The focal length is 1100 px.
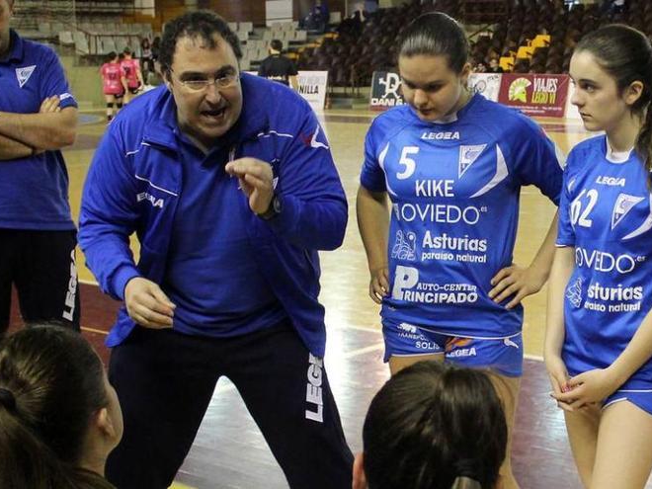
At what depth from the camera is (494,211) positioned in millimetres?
3546

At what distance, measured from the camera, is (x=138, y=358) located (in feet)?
11.0

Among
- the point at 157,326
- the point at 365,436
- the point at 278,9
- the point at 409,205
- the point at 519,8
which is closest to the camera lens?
the point at 365,436

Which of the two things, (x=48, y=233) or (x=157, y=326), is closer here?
(x=157, y=326)

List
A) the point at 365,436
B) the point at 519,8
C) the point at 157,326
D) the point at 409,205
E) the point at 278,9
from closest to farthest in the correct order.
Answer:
the point at 365,436
the point at 157,326
the point at 409,205
the point at 519,8
the point at 278,9

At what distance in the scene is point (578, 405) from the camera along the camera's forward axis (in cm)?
311

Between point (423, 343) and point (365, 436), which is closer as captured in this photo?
point (365, 436)

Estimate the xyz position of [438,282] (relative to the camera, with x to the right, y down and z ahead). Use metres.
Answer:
(0.36, 0.12, 3.56)

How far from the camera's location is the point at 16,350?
95.7 inches

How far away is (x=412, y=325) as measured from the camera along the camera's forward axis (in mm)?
3613

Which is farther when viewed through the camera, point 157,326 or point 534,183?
point 534,183

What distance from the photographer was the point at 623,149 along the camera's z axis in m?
3.11

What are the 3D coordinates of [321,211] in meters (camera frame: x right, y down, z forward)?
(-0.01, -0.09, 3.17)

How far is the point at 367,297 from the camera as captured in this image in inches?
311

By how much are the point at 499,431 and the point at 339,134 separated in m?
18.3

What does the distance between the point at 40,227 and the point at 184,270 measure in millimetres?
969

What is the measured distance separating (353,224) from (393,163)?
761cm

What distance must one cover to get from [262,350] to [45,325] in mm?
866

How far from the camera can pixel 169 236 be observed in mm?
3303

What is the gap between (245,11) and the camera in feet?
129

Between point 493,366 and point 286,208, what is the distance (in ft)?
3.11

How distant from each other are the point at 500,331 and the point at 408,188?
0.55 meters

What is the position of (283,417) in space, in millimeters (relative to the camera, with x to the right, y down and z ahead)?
(-130, 522, 3318)
